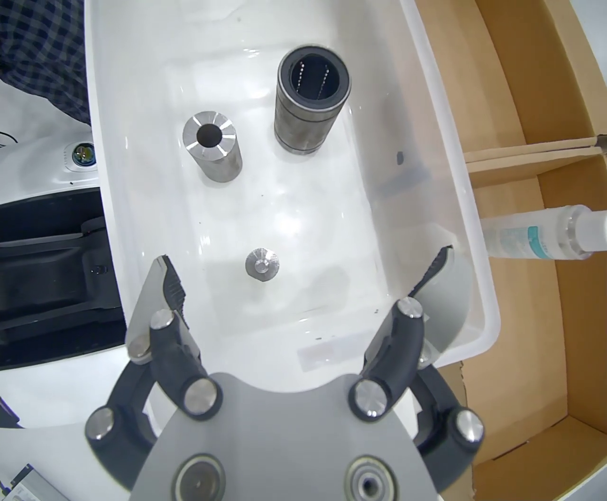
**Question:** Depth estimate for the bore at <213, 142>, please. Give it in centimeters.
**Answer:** ~17.2 centimeters

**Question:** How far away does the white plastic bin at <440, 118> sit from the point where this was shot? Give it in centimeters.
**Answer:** ~12.9 centimeters

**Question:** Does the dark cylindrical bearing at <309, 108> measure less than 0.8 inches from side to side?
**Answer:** No

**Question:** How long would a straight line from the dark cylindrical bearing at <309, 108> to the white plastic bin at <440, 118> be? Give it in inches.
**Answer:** ~3.2 inches

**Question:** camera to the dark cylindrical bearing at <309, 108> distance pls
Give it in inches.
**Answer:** ~5.8 inches

